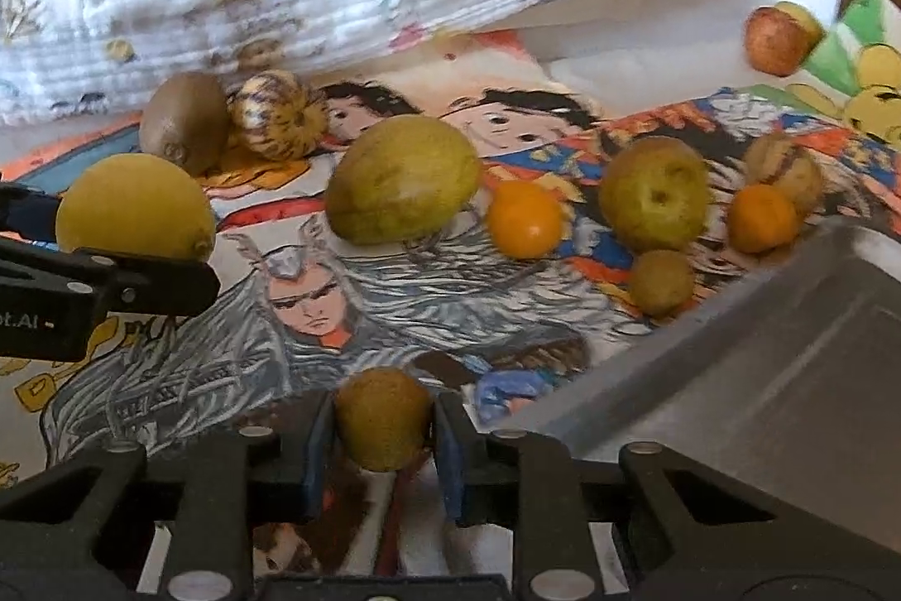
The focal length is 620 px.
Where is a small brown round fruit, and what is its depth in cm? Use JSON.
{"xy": [382, 407], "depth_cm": 13.1}
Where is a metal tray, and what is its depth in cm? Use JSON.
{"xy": [851, 382], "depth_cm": 19.3}
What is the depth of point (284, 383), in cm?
20.9
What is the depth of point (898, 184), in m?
0.283
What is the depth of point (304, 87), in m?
0.323
